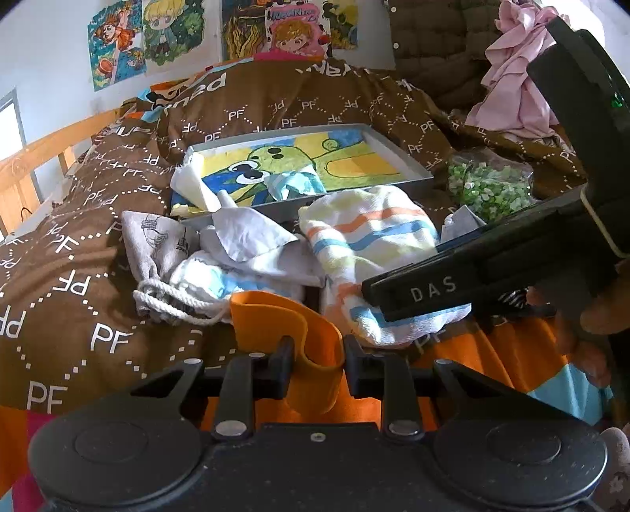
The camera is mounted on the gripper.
Operator: I want to know how far the spot at pixel (151,144) is from the camera. I need it in cm.
Robot: ~51.1 centimetres
Operator: Quick one: the spot at pixel (102,321) nearer the lens than the spot at pixel (84,366)? (yes/no)
Robot: no
Operator: Could you estimate how far the spot at pixel (381,325) is from the camera, in cm?
Robot: ~17.9 centimetres
Operator: distance from camera to the spot at pixel (303,268), in cm?
Robot: ~22.7 centimetres
